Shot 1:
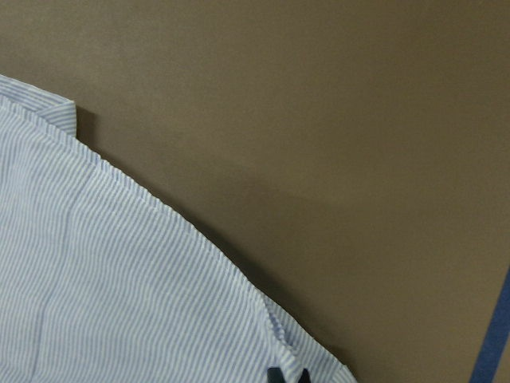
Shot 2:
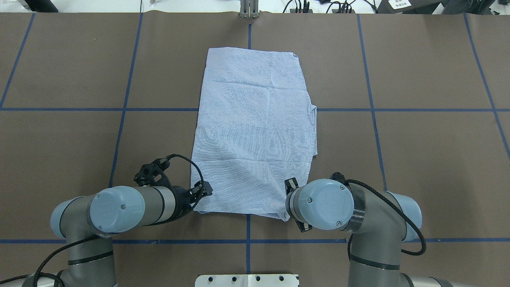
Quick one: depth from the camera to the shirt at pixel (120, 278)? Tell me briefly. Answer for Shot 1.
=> Maybe 192 mm.
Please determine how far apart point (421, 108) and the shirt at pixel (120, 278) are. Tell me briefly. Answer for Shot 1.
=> Roughly 176 mm.
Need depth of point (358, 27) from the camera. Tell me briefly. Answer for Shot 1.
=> Its depth is about 187 mm.
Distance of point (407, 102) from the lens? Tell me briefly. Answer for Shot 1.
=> It's 184 mm away.
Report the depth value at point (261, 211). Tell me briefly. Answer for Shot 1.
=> Roughly 195 mm from the viewpoint.
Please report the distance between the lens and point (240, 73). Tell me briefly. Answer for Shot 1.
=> It's about 197 mm away.
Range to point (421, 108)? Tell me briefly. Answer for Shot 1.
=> Roughly 183 mm.
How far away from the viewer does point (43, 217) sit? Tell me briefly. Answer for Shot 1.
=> 199 mm or so.
